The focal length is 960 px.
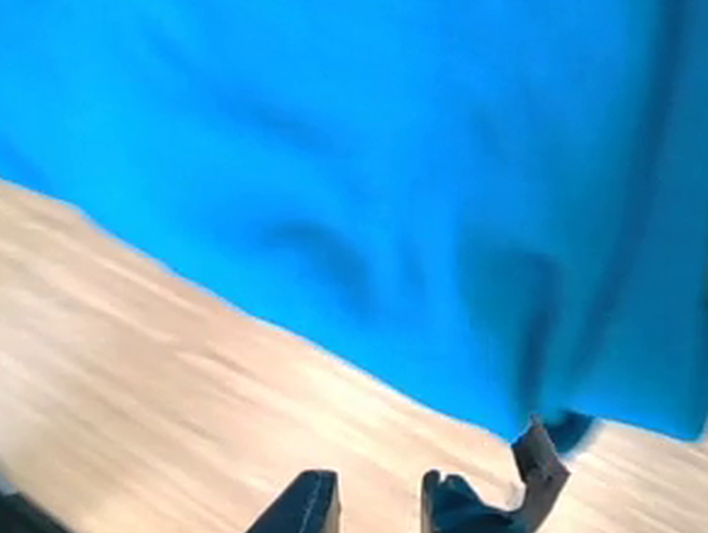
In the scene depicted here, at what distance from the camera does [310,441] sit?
0.291 meters

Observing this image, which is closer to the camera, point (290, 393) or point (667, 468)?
point (667, 468)

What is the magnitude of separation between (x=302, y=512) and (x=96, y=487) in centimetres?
36.7

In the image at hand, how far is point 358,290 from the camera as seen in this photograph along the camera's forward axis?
0.577 feet

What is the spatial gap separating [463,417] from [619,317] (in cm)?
3.4

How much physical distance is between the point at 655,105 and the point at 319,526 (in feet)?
0.245

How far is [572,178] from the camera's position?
0.468ft

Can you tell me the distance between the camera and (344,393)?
0.865ft

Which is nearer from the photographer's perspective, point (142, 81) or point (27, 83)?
point (142, 81)

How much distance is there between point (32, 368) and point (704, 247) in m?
0.345

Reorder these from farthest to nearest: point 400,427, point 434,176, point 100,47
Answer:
point 400,427
point 100,47
point 434,176

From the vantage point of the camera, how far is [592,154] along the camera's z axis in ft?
0.459

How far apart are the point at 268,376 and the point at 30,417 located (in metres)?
0.225

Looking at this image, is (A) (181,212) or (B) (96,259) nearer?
(A) (181,212)

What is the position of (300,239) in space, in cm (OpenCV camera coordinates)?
(-1.0, -0.5, 18.5)

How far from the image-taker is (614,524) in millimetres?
215

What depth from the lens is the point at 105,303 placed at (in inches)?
13.19

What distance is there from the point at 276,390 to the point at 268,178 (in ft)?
0.381

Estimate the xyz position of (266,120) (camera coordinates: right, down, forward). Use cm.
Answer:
(-1.6, -2.7, 18.2)

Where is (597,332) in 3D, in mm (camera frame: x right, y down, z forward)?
(39, 11, 150)

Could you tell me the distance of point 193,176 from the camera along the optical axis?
198 mm

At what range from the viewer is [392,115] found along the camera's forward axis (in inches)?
6.39

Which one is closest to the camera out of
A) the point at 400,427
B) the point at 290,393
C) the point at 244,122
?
the point at 244,122
